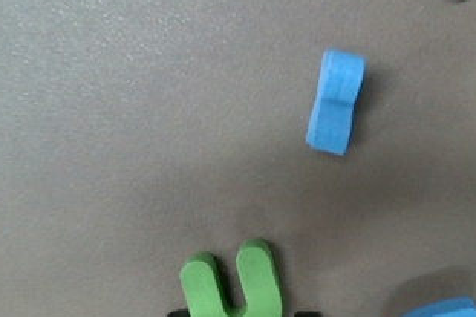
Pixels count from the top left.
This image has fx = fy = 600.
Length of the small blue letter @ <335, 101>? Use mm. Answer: about 23 millimetres
